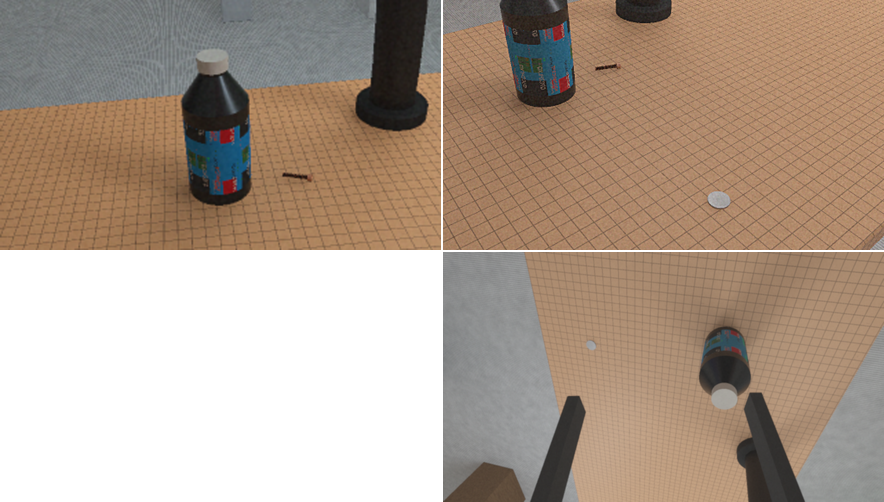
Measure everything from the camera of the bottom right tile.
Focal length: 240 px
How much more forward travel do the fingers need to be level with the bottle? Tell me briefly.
5.0 inches more.
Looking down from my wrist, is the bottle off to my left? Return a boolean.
false
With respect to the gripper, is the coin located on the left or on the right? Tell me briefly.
Left, that's it.
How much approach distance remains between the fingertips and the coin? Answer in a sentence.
I'd say 11.2 inches.
